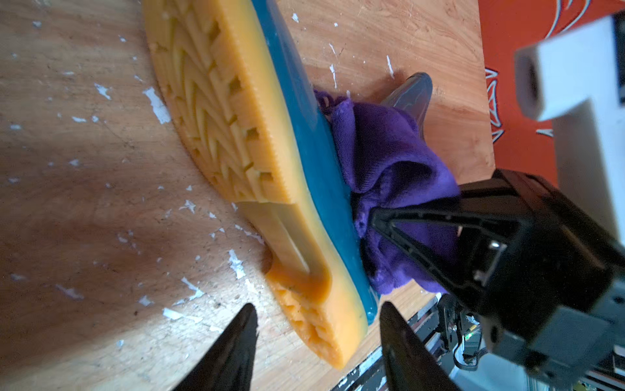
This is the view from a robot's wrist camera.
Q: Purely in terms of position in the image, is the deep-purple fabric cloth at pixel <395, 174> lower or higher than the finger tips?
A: higher
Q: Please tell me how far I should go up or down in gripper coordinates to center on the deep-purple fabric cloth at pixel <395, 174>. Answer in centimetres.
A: 3.3 centimetres up
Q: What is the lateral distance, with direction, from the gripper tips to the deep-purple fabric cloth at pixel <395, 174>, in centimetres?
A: 5.1 centimetres right
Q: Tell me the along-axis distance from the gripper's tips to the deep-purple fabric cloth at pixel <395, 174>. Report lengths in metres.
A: 0.066 metres
